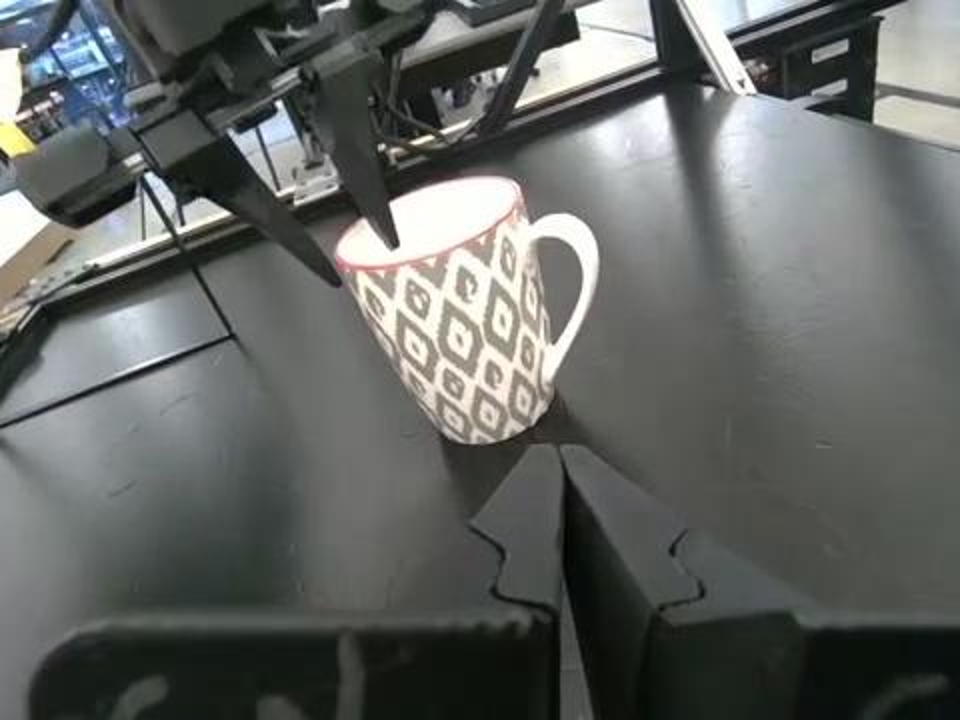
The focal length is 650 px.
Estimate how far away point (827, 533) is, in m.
0.213
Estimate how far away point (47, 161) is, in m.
0.221
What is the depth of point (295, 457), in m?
0.343
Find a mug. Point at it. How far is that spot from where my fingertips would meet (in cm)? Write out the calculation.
Where the fingertips would meet: pixel (561, 480), depth: about 11.0 cm
Mug: pixel (449, 291), depth: about 25.1 cm
Forward = object depth - fingertip depth = 25.1 - 11.0 = 14.1 cm
Right of the fingertips: about -3.0 cm
Down from the fingertips: about -4.8 cm
Distance = sqrt(forward^2 + right^2 + down^2) = sqrt(14.1^2 + (-3.0)^2 + (-4.8)^2) = 15.2 cm
